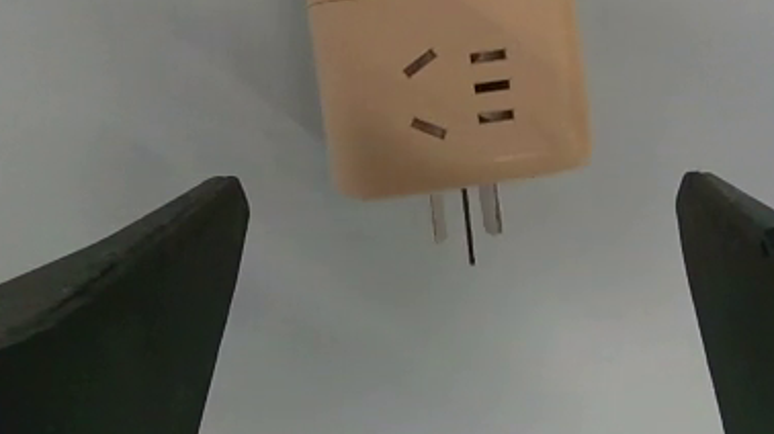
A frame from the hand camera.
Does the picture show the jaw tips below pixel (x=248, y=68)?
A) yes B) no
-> A
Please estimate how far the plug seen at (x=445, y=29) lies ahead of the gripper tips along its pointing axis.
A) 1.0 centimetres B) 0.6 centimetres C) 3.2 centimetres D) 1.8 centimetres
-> C
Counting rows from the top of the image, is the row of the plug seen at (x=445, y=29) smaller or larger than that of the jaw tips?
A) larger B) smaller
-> B
